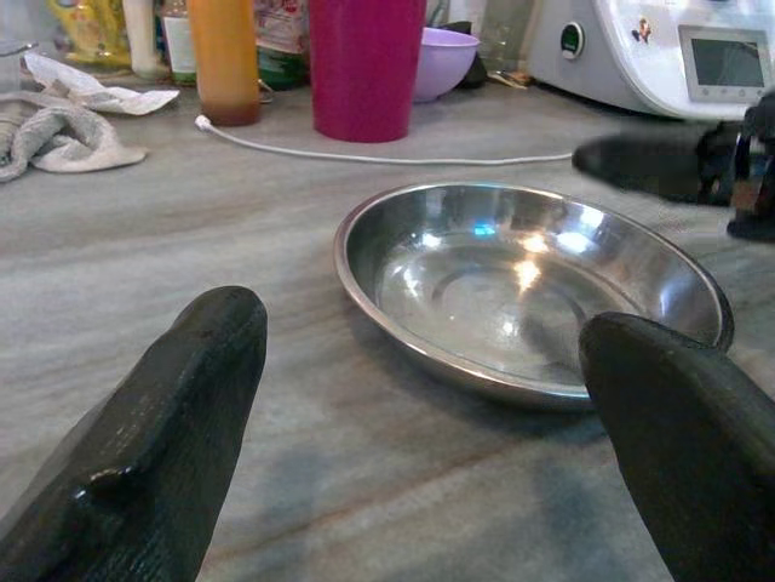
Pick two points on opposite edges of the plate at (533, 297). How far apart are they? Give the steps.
Physical size: about 13.9 cm
Endpoints: (333, 257), (731, 337)
Size in pixels = sqrt((731 - 333)^2 + (337 - 257)^2) = 406 px
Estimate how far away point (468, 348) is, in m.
0.191
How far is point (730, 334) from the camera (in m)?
0.167
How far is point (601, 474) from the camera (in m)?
0.146
